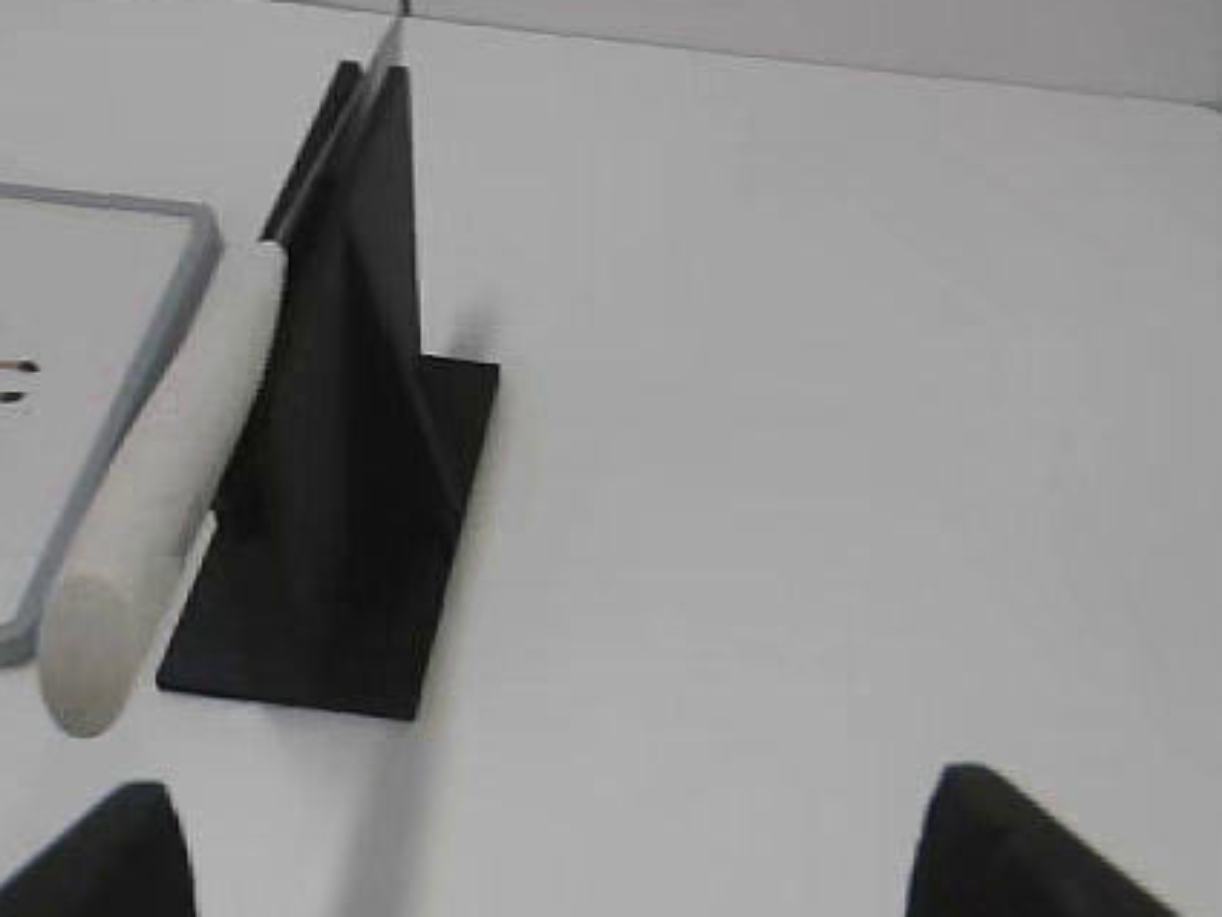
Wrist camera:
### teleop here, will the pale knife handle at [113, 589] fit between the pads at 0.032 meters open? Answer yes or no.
Yes

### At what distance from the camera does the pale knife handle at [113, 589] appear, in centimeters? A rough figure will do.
It's roughly 26 centimeters from the lens.

